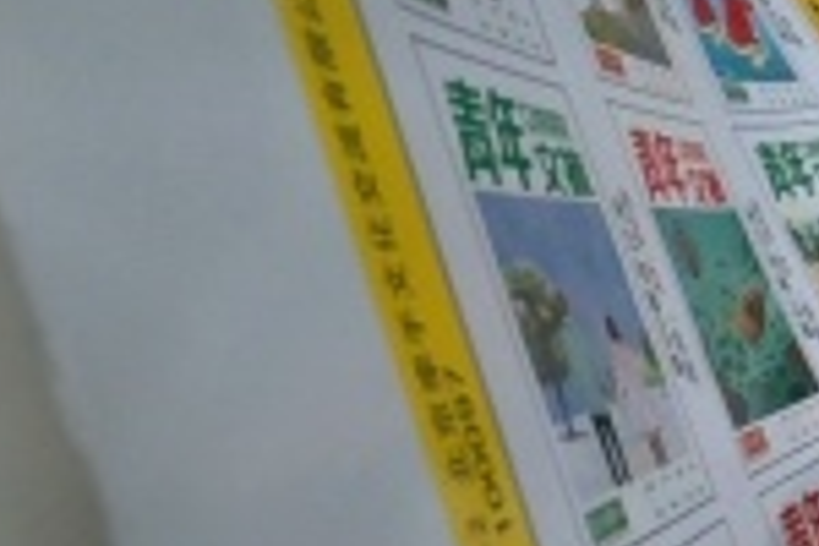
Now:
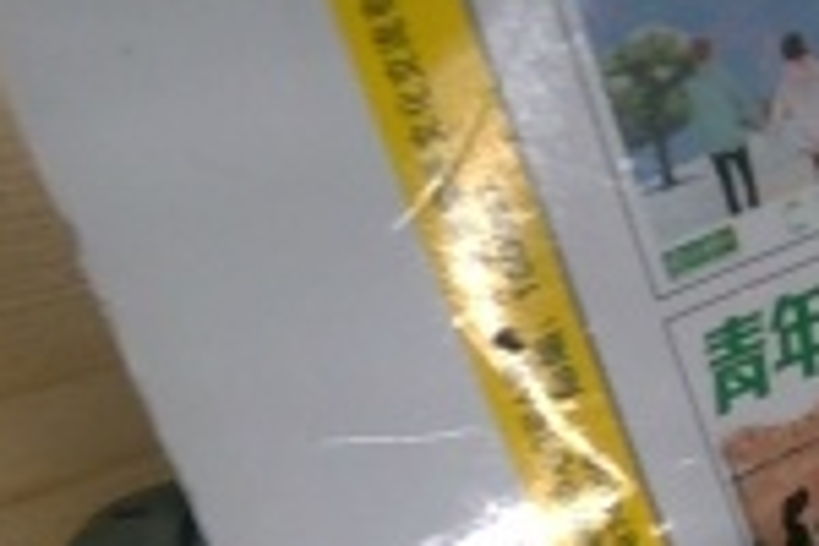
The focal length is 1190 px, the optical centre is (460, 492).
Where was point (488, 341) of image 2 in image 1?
moved
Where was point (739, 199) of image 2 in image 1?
moved
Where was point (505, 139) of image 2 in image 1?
moved
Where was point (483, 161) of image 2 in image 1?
moved
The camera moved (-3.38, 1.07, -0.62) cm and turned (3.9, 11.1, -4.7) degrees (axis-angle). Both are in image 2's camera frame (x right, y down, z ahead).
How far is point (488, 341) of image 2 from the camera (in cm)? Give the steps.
In image 1: it moved, so can't triangulate
Depth by eye ≈ 10.1 cm
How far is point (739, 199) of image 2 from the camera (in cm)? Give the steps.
In image 1: it moved, so can't triangulate
Depth by eye ≈ 10.7 cm
